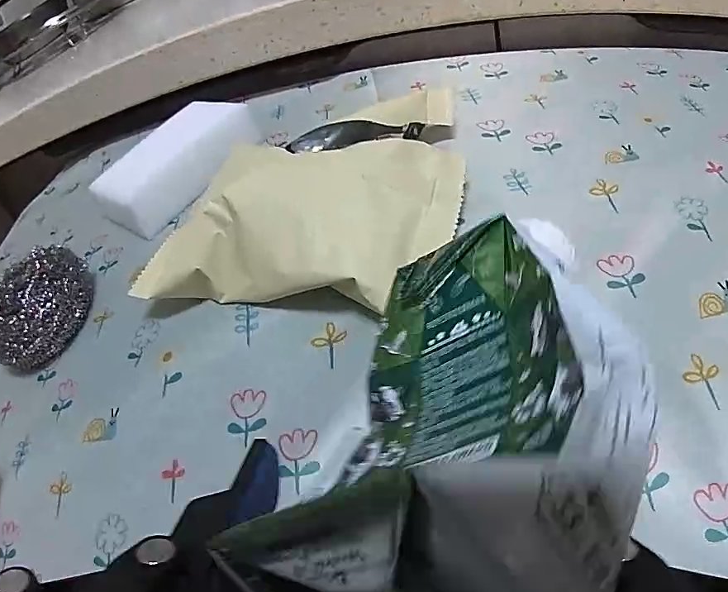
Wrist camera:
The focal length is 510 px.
closer one (point (81,242), point (536,484)) - Point (536,484).
closer one (point (312,387), point (271,74)) - Point (312,387).
closer one (point (127,585), point (673,426)) - Point (127,585).
measured depth of point (329,130) - 22.7 centimeters.
range point (127,585) to point (81,242) - 30.3 centimeters.
